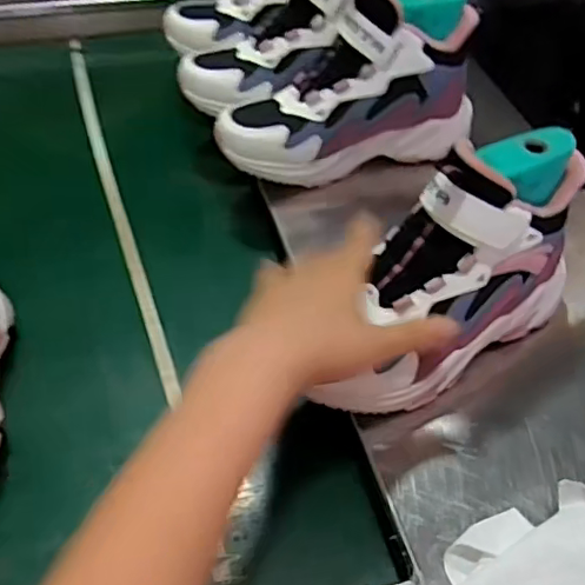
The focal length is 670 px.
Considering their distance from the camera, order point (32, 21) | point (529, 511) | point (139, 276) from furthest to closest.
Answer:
point (32, 21) → point (139, 276) → point (529, 511)

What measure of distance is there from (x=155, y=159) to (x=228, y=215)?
12.0cm

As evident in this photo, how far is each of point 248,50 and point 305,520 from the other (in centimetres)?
44.6

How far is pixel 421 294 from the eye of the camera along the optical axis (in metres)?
0.429

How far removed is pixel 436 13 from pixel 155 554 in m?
0.504

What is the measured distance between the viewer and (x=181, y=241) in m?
0.634

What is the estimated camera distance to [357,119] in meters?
0.603

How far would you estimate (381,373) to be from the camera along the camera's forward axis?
1.400 feet

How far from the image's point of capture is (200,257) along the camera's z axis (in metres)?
0.618

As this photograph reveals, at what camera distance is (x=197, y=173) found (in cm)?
70.1

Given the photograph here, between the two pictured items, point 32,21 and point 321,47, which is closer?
point 321,47

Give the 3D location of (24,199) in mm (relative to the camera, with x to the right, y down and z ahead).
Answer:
(-374, -124, 1017)

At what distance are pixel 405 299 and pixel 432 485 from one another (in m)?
0.120

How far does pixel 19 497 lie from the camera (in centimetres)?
46.1

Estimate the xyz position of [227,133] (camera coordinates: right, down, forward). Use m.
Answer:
(-0.052, -0.132, 0.604)

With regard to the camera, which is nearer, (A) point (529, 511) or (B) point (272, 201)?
(A) point (529, 511)

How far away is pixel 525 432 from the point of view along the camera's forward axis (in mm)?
439

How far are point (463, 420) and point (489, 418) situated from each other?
19 millimetres

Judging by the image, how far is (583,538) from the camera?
0.351m

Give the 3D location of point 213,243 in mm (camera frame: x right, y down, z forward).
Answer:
(-69, -42, 629)

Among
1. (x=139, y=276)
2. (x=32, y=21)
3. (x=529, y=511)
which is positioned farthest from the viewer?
(x=32, y=21)

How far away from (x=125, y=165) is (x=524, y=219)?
0.433 m
